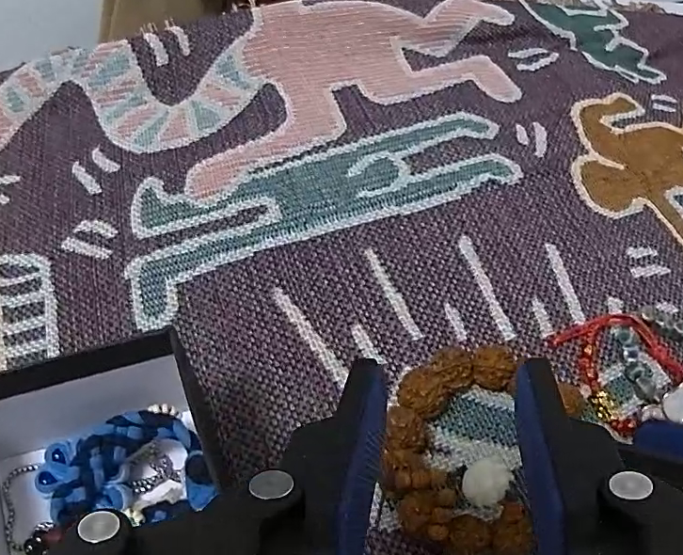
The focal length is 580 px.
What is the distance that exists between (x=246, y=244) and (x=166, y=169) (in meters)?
0.075

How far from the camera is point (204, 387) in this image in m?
0.239

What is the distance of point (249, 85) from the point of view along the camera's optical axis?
1.184ft

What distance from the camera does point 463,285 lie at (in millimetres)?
273

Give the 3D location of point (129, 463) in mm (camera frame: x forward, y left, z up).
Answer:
(201, 82, -70)

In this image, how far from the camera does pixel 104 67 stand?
0.350 m

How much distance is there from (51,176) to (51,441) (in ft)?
0.556

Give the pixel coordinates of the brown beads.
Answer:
(455, 466)

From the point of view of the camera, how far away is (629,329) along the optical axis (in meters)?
0.252

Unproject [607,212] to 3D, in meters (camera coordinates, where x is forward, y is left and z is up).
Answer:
(0.306, -0.151, 0.036)

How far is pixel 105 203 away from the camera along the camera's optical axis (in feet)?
0.981

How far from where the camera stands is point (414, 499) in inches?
7.62

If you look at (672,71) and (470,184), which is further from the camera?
(672,71)

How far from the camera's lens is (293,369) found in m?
0.245

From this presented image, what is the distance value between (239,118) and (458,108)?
0.461 feet

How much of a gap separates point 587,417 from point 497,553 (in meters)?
0.077

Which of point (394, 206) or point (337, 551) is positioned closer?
point (337, 551)

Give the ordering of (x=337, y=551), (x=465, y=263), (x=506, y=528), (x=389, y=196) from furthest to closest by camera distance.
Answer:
(x=389, y=196) → (x=465, y=263) → (x=506, y=528) → (x=337, y=551)
